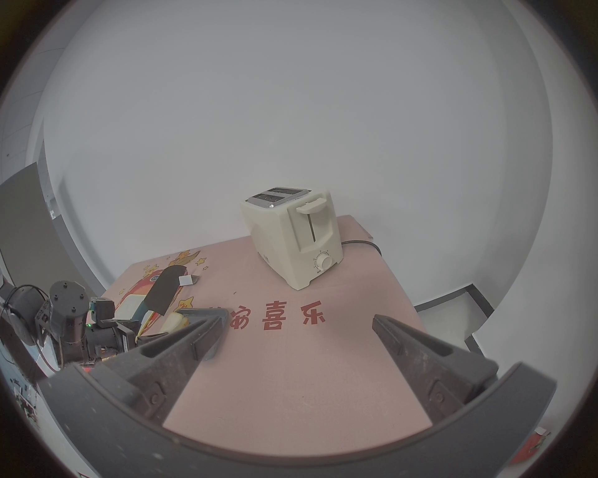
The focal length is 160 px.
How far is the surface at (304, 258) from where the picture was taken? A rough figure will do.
Approximately 29 centimetres.
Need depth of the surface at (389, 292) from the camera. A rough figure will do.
It's about 26 centimetres away.
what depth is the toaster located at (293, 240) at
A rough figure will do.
Its depth is about 26 centimetres.
